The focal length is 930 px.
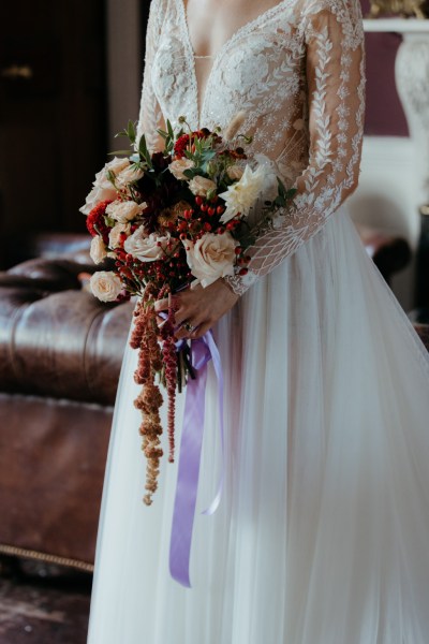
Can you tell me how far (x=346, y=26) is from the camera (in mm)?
1684

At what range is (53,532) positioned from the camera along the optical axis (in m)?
2.58

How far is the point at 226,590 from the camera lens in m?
1.86

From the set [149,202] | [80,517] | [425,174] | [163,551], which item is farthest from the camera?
[425,174]

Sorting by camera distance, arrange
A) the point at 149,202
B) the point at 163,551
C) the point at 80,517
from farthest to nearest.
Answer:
the point at 80,517 > the point at 163,551 > the point at 149,202

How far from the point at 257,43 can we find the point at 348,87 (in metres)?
0.20

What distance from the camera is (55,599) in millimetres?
2666

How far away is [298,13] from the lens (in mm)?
1730

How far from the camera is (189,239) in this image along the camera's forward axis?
159 centimetres

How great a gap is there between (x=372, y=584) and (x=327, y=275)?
24.1 inches

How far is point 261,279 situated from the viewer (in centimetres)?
181

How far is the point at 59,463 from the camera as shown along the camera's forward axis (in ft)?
8.27

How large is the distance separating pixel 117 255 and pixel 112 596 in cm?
77

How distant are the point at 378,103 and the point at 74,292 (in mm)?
3389

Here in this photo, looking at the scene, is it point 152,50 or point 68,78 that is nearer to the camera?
point 152,50

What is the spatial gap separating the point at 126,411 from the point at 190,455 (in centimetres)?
23

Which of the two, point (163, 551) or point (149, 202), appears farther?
point (163, 551)

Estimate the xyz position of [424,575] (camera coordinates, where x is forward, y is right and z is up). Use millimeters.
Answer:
(1825, 414, -500)

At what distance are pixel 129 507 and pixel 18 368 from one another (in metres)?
0.60

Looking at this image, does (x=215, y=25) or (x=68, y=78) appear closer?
(x=215, y=25)

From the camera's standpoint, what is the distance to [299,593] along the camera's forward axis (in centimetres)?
182

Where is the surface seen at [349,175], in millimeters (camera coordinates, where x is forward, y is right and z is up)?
(1732, 252, 274)

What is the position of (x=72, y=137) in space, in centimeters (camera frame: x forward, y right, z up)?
(604, -93, 120)
